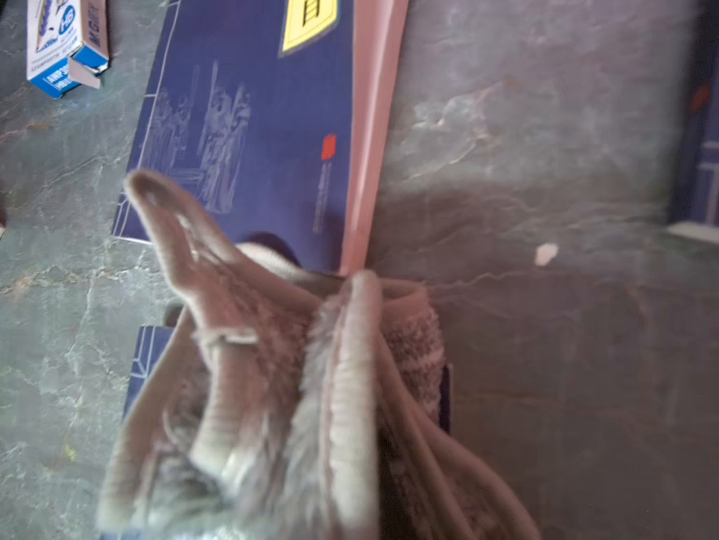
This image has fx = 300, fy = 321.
Let me know the depth of point x=668, y=456. 8.7 cm
Checking: how far is point x=439, y=120 from point x=668, y=456? 11.7 cm
How far would I have to move to get from point x=703, y=168 to point x=520, y=316 in a straight line? 5.8 cm
Depth reading at point x=52, y=37? 17.3 cm
